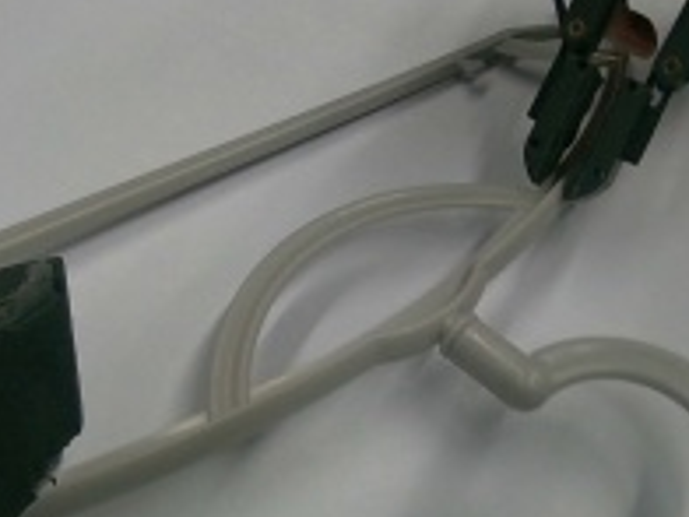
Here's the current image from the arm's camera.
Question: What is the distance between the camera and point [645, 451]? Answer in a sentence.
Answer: The distance between the camera and point [645, 451] comes out to 20.0 centimeters.

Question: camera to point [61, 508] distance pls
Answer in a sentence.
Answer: Relative to the camera, point [61, 508] sits at a depth of 17.6 centimeters.

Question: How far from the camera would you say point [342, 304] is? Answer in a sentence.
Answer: The range from the camera to point [342, 304] is 22.6 centimeters.

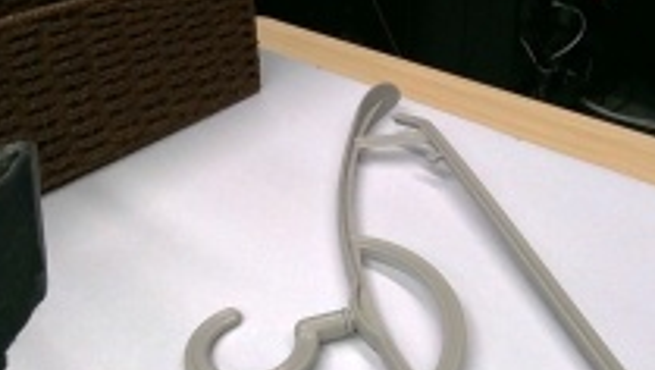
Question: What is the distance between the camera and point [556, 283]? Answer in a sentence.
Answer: The distance between the camera and point [556, 283] comes out to 36.4 centimeters.

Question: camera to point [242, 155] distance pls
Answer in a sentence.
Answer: Relative to the camera, point [242, 155] sits at a depth of 49.8 centimeters.

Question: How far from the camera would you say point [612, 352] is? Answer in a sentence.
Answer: The range from the camera to point [612, 352] is 33.7 centimeters.

